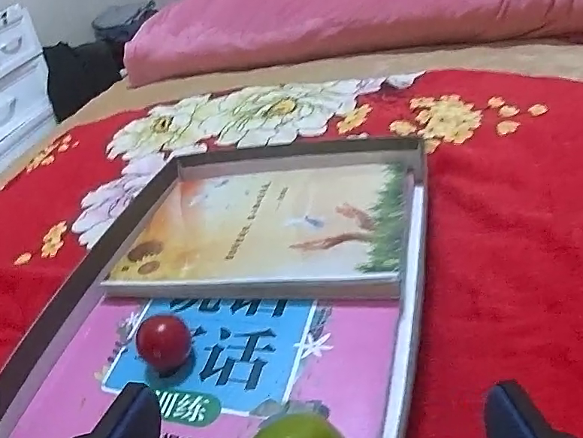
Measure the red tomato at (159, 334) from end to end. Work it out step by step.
Physical size ≈ 3.1 cm
Endpoints: (148, 317), (180, 366)
Size in the image = √((180 − 148)² + (366 − 317)²) = 59 px
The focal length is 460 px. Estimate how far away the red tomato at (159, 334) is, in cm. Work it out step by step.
Depth = focal length × physical size / size in the image = 460 × 3.1 / 59 = 24.2 cm
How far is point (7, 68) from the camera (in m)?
1.165
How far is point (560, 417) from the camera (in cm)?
17.6
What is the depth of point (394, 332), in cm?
23.6
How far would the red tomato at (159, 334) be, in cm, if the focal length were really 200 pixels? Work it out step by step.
Depth = focal length × physical size / size in the image = 200 × 3.1 / 59 = 10.5 cm
